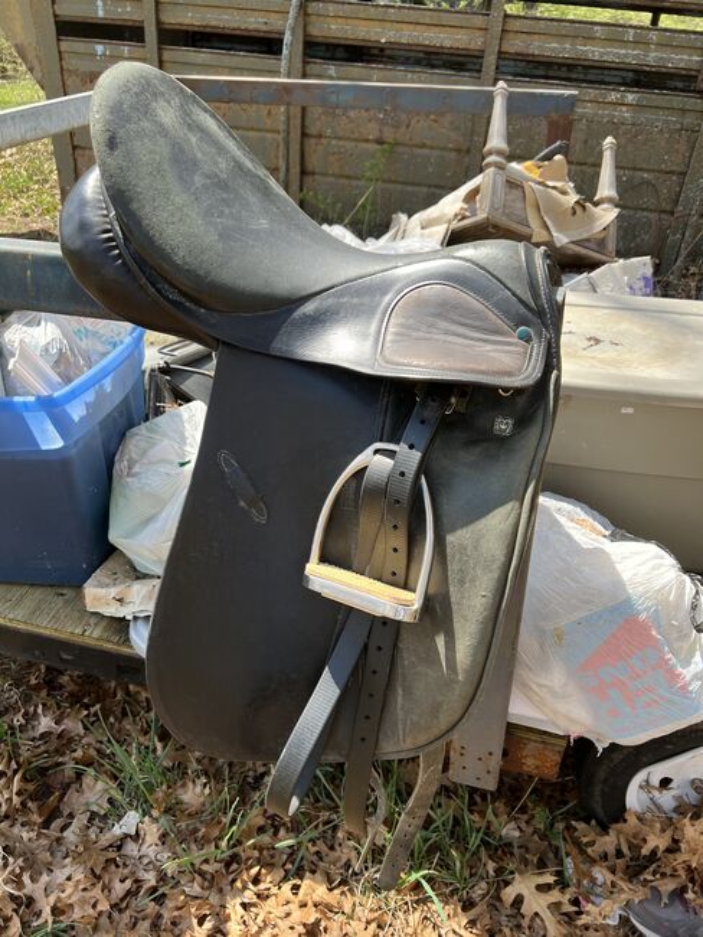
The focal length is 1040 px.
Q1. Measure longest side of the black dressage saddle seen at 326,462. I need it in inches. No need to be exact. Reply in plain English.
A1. In the real world, the longest dimension of the black dressage saddle seen at 326,462 is about 29 in.

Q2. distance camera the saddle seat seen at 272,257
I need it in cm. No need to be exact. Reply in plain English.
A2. The saddle seat seen at 272,257 sits 96 cm from the camera.

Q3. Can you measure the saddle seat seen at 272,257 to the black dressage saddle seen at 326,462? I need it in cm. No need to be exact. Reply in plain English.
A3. distance from the saddle seat seen at 272,257 to the black dressage saddle seen at 326,462 is roughly 20 cm

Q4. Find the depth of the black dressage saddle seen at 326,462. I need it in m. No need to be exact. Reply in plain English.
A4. The range from the camera to the black dressage saddle seen at 326,462 is 0.92 m.

